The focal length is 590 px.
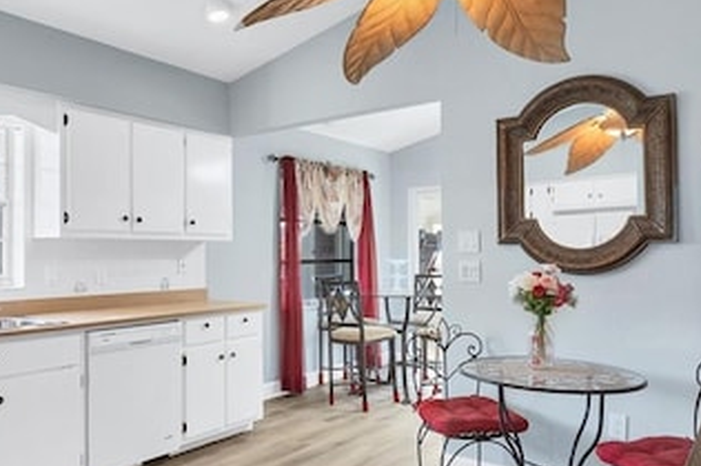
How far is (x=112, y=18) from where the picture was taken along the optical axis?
140 inches

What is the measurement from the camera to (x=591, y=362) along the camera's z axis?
2909 millimetres

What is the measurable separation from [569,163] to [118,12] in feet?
8.92

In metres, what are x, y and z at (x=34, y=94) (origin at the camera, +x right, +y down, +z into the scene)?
(-1.91, -0.83, 3.42)

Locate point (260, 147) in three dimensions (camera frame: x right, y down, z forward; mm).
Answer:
(-842, -773, 5348)

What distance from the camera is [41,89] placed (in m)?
3.44

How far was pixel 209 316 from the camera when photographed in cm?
382

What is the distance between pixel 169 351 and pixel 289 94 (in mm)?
2033

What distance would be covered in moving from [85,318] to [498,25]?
2.68 m

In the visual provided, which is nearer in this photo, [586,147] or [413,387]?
[586,147]

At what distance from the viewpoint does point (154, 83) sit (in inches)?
162

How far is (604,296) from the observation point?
299 cm

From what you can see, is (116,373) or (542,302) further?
(116,373)

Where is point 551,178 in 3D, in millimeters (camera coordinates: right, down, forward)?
(1029, -276, 3145)

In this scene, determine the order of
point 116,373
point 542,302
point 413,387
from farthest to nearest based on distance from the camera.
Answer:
point 413,387 → point 116,373 → point 542,302

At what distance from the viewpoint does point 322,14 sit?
3928 mm

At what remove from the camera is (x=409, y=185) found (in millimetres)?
7182

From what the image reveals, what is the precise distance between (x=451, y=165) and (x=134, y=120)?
205 centimetres

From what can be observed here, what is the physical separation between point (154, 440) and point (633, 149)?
10.0 feet

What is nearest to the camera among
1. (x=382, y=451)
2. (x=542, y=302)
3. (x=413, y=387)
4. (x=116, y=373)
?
(x=542, y=302)

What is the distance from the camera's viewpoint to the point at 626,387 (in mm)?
2312

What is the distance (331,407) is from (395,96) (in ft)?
8.67
